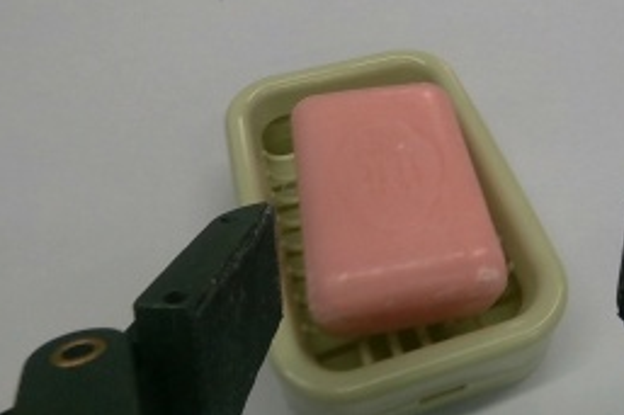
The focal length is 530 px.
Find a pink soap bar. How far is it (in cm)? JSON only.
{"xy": [404, 260], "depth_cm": 13.8}
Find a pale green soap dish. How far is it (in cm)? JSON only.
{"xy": [362, 382], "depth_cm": 13.3}
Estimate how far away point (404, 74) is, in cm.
20.3
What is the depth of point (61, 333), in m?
0.172
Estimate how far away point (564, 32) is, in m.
0.258
